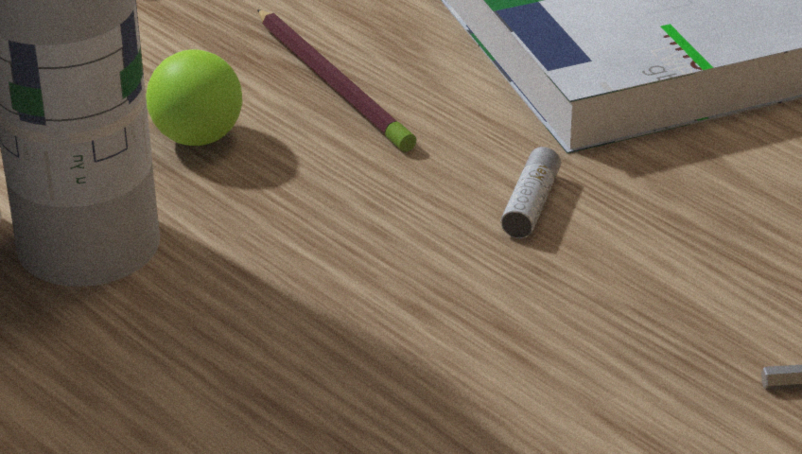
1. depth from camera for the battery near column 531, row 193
About 33.2 inches.
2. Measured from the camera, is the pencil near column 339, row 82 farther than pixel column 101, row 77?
Yep.
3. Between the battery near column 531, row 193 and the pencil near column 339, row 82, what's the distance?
About 5.1 inches.
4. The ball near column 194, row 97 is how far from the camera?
About 34.3 inches.
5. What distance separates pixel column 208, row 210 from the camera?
About 33.9 inches.
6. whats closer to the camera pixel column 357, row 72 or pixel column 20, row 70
Pixel column 20, row 70.
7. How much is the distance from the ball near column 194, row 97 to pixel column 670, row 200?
About 8.3 inches.
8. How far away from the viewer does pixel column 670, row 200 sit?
About 34.0 inches.
